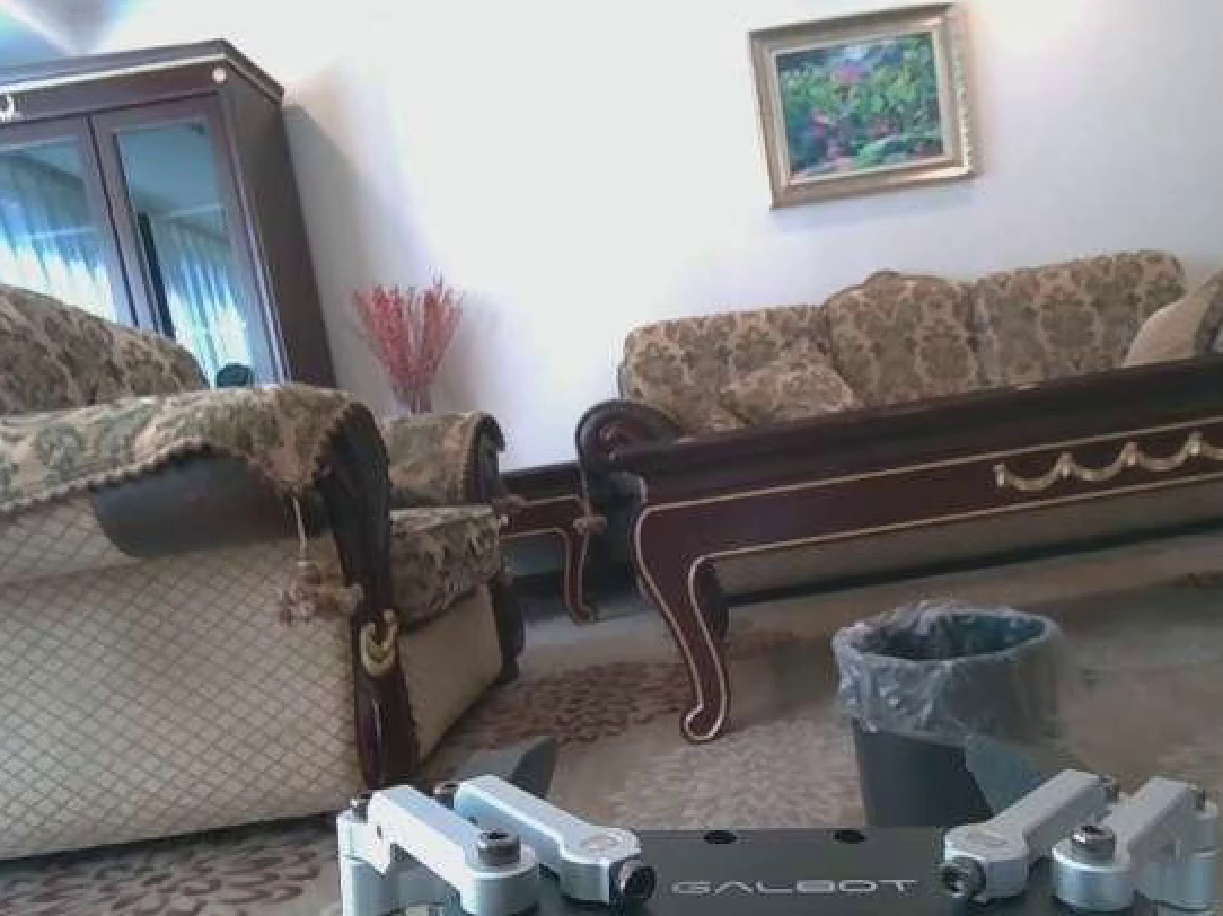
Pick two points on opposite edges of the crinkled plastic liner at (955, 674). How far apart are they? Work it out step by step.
Actual span: about 23.3 cm
Edges: (840, 674), (1075, 674)
Apparent span = 1075 - 840 = 235 px
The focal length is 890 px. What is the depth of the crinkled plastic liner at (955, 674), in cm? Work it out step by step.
Depth = focal length * actual span / apparent span = 890 * 23.3 / 235 = 88.2 cm
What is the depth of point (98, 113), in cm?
293.8
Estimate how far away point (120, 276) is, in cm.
301.7
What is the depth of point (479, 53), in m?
3.33
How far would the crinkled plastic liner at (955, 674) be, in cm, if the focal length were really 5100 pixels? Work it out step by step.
Depth = focal length * actual span / apparent span = 5100 * 23.3 / 235 = 505.7 cm
